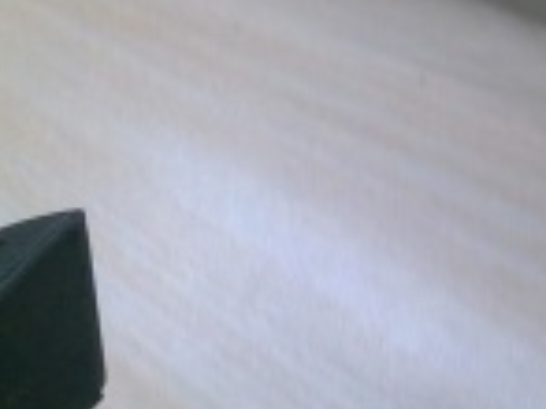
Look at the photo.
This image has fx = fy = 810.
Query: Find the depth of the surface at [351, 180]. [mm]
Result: 196 millimeters, roughly.
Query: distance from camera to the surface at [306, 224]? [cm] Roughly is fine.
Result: 19 centimeters.
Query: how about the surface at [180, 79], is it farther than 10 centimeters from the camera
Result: yep
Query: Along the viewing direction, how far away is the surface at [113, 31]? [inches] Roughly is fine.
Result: Approximately 10 inches.
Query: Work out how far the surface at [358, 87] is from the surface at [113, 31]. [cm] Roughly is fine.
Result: That's roughly 8 centimeters.
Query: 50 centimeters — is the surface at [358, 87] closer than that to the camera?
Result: yep
